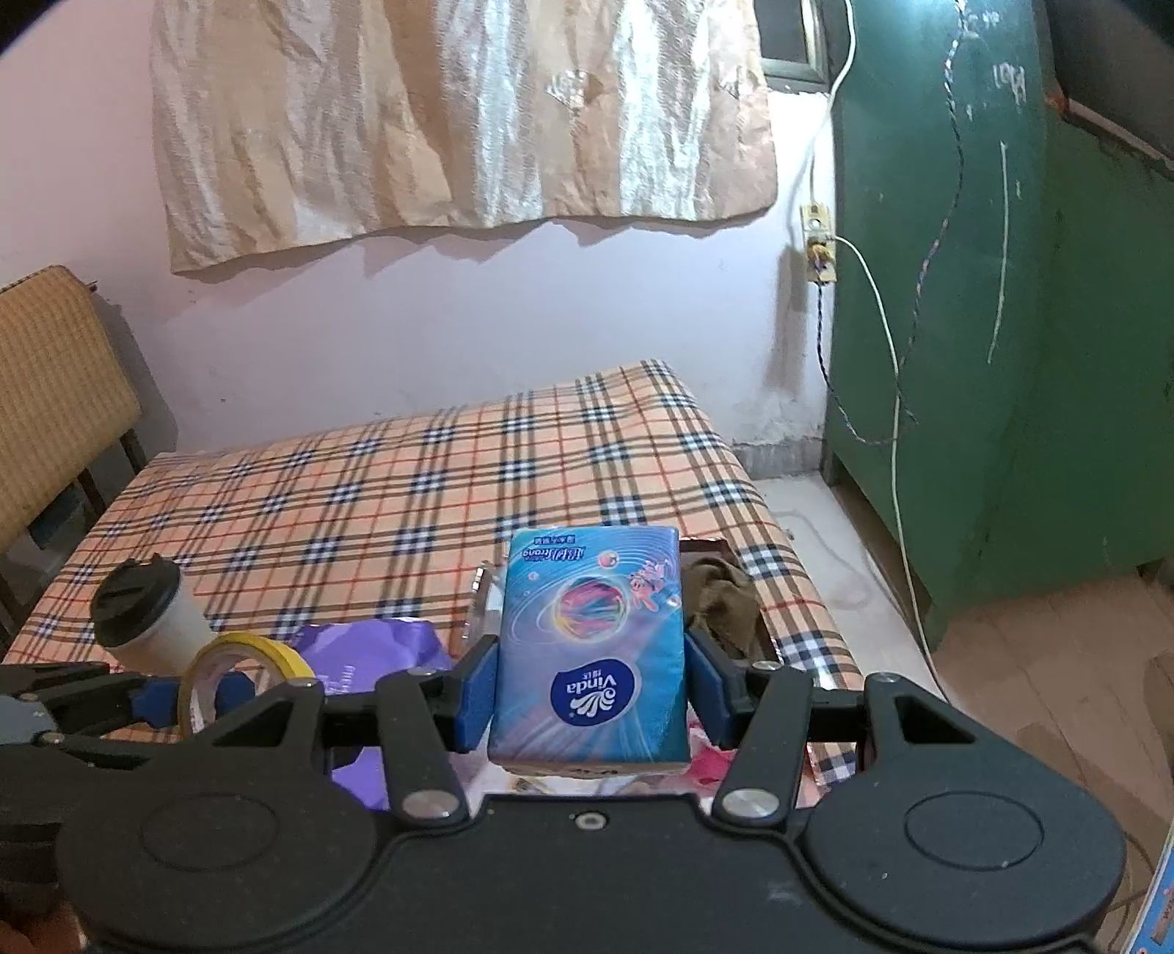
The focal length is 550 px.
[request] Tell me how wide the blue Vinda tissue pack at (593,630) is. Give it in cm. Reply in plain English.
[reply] The real width of the blue Vinda tissue pack at (593,630) is roughly 4.4 cm.
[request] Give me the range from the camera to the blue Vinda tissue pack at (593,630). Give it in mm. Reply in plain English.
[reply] From where the picture was taken, the blue Vinda tissue pack at (593,630) is about 130 mm away.
